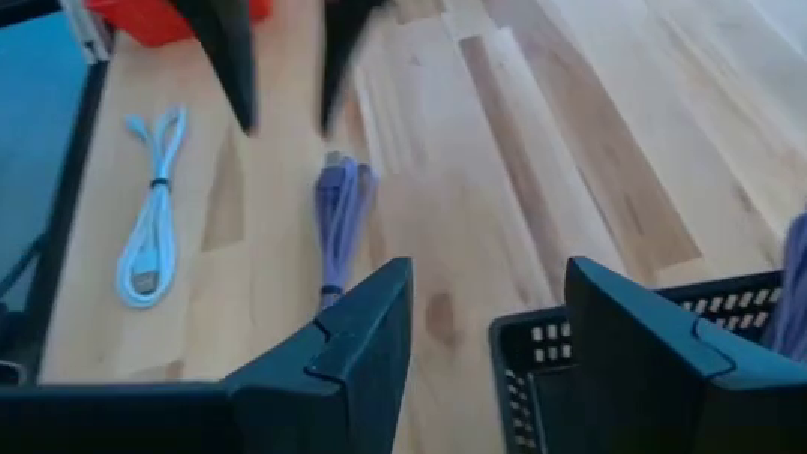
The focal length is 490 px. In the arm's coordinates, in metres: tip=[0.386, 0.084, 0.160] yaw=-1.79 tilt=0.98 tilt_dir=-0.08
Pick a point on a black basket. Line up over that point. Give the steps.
Black basket: pixel (554, 399)
Spot straight below the gripper: (538, 414)
Offset right in the picture ≈ 0.009 m
Offset up in the picture ≈ 0.007 m
Picture right, in the arm's axes = (cos(yaw), sin(yaw)) = (cos(-1.79), sin(-1.79)) = (-0.217, -0.976)
Picture up, in the arm's axes = (-sin(yaw), cos(yaw)) = (0.976, -0.217)
Move = offset right × picture right + offset up × picture up = 0.009 × (-0.217, -0.976) + 0.007 × (0.976, -0.217) = (0.005, -0.010) m
Goal = tip + move = (0.386, 0.084) + (0.005, -0.010) = (0.391, 0.074) m
Distance to move = √(0.005² + (-0.010)²) = 0.011 m
Lined up before the move (within 0.02 m)? 0.011 < 0.02, so yes
